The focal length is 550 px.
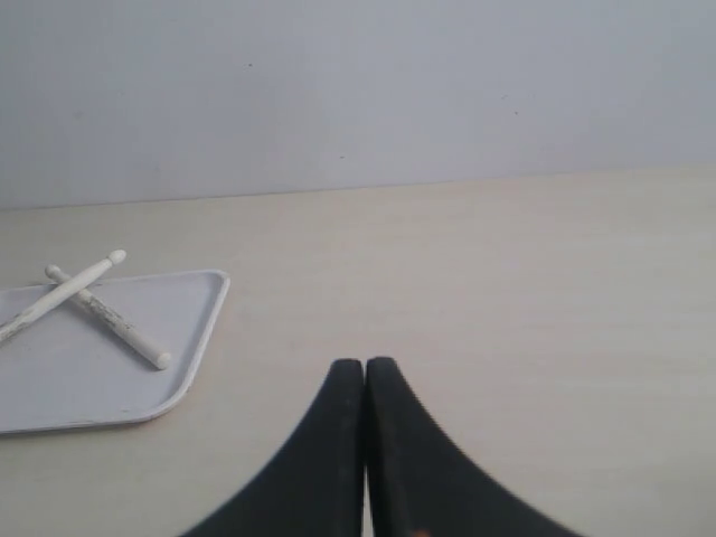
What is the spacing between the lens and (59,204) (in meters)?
0.729

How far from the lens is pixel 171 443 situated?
1.202ft

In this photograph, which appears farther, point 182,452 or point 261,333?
point 261,333

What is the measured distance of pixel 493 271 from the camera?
508 mm

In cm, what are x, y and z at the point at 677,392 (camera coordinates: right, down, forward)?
(20.9, 9.5, 36.3)

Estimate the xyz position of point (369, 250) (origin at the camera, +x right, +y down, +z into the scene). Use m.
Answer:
(0.014, 0.003, 0.564)

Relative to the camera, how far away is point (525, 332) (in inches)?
16.91

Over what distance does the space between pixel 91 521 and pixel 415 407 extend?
1.009ft

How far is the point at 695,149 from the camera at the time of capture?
63.4 cm

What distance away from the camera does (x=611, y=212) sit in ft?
1.927

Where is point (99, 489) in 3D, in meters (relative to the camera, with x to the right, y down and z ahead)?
(-0.157, 0.148, 0.339)

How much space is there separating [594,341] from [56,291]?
46.4 cm

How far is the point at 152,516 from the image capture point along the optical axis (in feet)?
1.050

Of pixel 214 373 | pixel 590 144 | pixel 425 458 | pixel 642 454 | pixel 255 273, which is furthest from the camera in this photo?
pixel 590 144

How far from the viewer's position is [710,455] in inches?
12.56

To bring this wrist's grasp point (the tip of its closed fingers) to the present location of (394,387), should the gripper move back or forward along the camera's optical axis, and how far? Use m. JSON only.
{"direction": "back", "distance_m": 0.019}

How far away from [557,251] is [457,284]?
0.364 ft

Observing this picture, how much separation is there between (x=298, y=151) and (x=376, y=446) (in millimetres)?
603

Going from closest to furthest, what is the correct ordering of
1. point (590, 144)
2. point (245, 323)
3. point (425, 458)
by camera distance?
point (425, 458), point (245, 323), point (590, 144)

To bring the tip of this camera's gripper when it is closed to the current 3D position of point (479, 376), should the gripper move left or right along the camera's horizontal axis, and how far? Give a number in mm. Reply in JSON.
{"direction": "right", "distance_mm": 86}

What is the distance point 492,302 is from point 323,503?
41.9 cm

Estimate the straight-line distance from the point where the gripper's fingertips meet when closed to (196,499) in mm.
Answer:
255

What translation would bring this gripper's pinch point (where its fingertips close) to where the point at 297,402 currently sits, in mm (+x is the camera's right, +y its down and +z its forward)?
(-43, 75, 267)

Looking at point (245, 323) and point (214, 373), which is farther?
point (245, 323)

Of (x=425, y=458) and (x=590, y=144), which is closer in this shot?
(x=425, y=458)

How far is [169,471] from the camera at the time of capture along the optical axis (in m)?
0.347

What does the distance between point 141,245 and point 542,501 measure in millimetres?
485
